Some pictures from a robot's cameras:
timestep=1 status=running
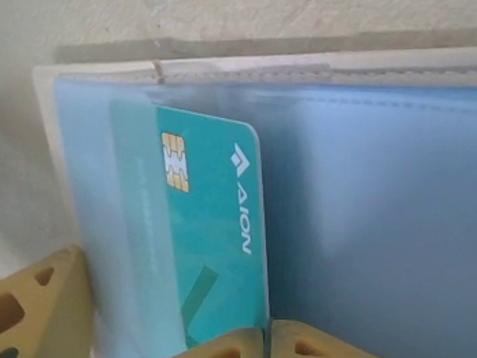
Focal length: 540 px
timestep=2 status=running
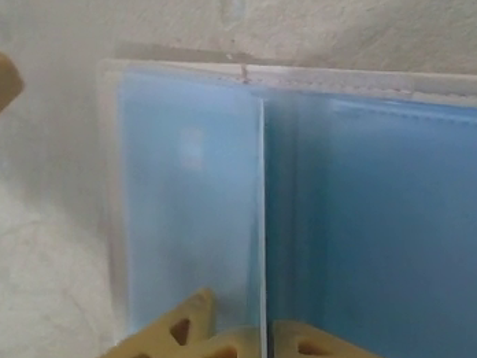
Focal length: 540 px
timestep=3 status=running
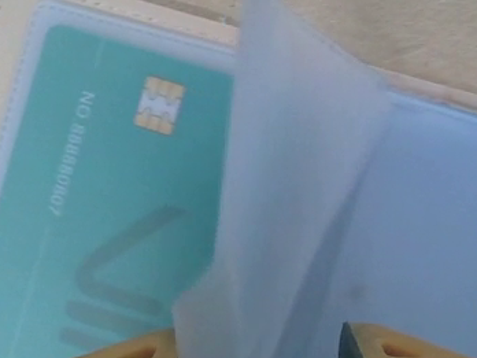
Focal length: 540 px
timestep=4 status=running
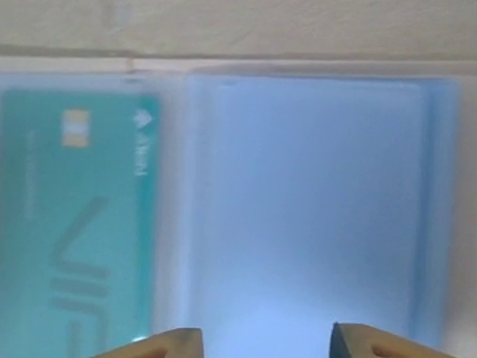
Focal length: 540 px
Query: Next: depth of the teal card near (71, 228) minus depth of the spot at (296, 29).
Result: roughly 1.0 in
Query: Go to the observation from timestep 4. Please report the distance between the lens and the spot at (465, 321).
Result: roughly 5.0 in
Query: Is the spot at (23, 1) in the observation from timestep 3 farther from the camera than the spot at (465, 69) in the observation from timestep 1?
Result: yes
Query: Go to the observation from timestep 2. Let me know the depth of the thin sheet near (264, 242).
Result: roughly 4.5 in
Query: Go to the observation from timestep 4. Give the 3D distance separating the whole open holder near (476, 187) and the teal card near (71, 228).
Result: roughly 4.5 in
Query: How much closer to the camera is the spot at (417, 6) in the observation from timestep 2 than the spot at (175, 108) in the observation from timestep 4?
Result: 2.3 in
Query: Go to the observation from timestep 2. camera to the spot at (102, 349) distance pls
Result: roughly 8.3 in
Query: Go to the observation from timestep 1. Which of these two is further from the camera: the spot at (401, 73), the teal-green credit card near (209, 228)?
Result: the teal-green credit card near (209, 228)
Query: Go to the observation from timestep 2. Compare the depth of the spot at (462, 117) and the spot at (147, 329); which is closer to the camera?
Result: the spot at (462, 117)
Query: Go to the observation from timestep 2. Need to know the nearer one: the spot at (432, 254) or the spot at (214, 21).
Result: the spot at (432, 254)
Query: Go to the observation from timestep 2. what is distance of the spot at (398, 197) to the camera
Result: roughly 3.8 in
